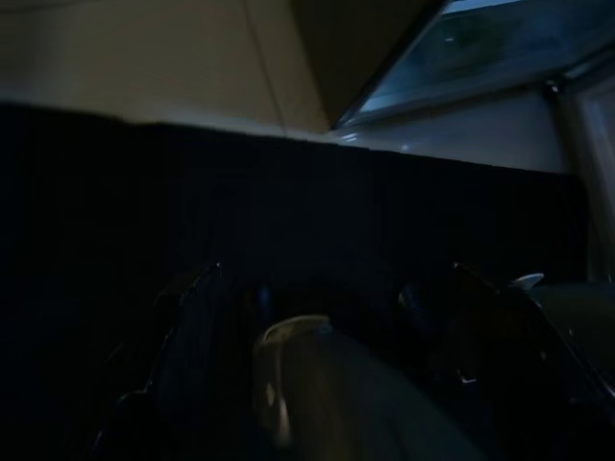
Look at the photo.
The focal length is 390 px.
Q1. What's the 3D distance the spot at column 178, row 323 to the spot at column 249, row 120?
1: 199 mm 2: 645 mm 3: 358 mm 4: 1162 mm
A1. 2

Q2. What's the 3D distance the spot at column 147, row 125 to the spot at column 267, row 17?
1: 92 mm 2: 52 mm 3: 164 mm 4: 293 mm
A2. 4

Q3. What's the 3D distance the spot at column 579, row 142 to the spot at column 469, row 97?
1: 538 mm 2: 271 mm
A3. 2

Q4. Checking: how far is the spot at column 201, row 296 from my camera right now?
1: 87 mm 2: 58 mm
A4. 1

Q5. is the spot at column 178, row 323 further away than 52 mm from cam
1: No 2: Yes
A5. 2

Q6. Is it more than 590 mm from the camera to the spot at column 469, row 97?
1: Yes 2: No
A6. 1

